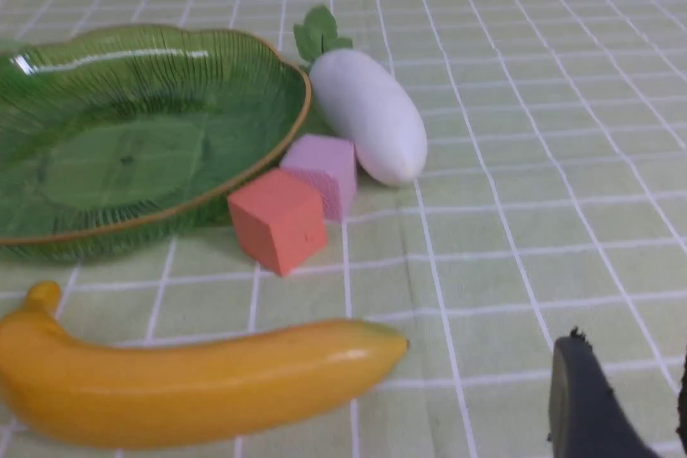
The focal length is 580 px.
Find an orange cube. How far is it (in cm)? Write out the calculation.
Pixel: (277, 204)
Endpoints: (239, 246), (320, 196)
Span in pixels = √((320 - 239)² + (246 - 196)²) = 95 px
Physical span ≈ 5.7 cm
Distance from the camera = focal length · physical span / span in pixels = 580 · 5.7 / 95 = 34.8 cm
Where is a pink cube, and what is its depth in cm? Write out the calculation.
Pixel: (319, 158)
Endpoints: (300, 138), (354, 197)
Span in pixels = √((354 - 300)² + (197 - 138)²) = 80 px
Physical span ≈ 5.0 cm
Distance from the camera = focal length · physical span / span in pixels = 580 · 5.0 / 80 = 36.2 cm
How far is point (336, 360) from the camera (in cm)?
25.5
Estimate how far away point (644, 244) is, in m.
0.358
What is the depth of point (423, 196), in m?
0.393
